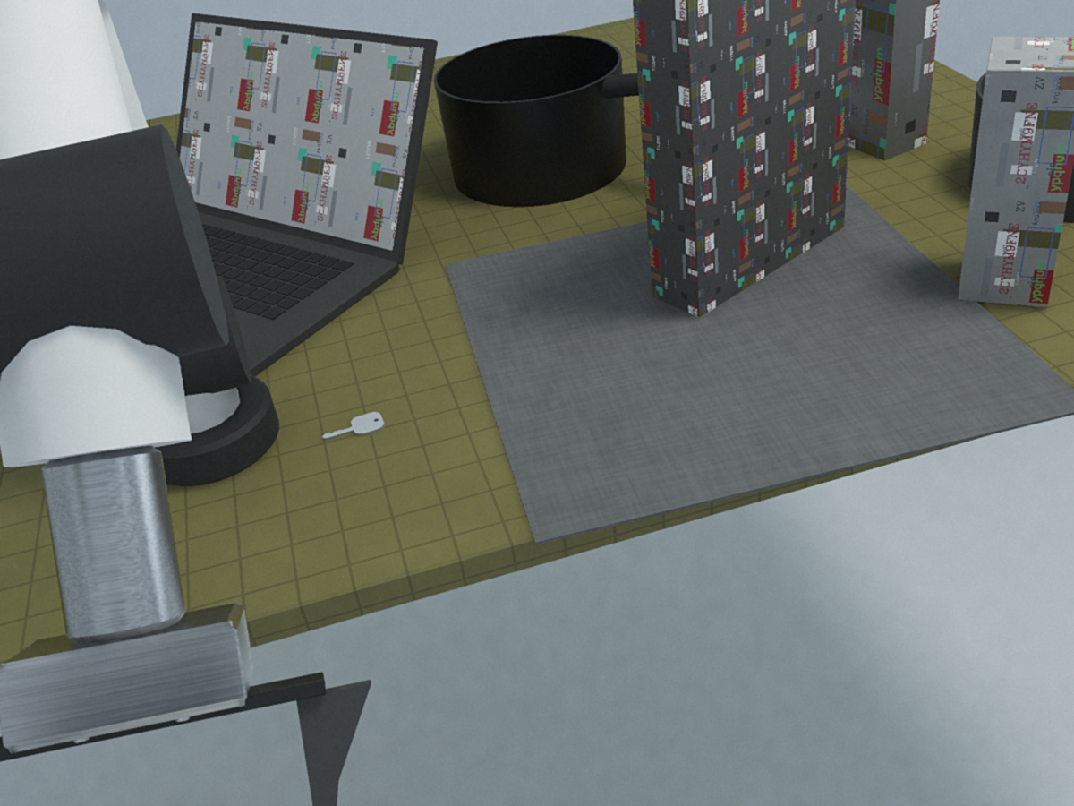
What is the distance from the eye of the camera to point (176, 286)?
1.242ft

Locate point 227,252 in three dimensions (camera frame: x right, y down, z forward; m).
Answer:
(-0.316, -0.154, 1.120)

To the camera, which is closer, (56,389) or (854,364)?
(56,389)

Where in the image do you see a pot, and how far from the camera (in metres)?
[537, 132], 1.099 metres

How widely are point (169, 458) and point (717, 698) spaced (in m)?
1.128

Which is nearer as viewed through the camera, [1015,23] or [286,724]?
[286,724]

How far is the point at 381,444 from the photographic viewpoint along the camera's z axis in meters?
0.847

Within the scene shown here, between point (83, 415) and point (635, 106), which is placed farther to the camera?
point (635, 106)

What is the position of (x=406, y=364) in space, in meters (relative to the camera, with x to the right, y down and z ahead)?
(-0.111, -0.032, 0.934)

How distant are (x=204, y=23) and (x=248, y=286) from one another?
1.097ft

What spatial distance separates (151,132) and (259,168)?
79.2cm

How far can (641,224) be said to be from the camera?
108.4cm

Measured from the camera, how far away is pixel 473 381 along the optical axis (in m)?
0.901

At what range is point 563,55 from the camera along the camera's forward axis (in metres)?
1.242

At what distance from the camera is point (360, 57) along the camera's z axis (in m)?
1.069

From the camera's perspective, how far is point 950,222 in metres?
1.020

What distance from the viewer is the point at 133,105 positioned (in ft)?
2.330

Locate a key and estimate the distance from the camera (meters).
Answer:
(361, 426), 0.863 meters

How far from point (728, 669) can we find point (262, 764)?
0.744 m
